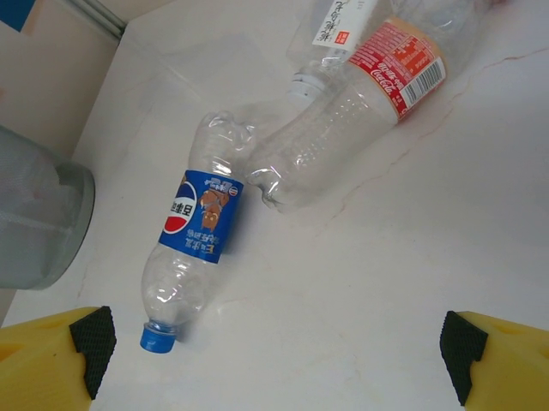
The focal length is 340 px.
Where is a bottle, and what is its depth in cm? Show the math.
Location: (174, 282)
Opposite edges: (152, 352), (231, 115)
Size in the image = sqrt((231 - 152)^2 + (352 - 115)^2) = 250 px
Physical size: about 22.6 cm
Distance from the camera = focal length * physical size / size in the image = 340 * 22.6 / 250 = 30.7 cm
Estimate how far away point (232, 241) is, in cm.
32.6
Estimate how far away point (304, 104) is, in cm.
29.0
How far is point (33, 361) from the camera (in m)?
0.065
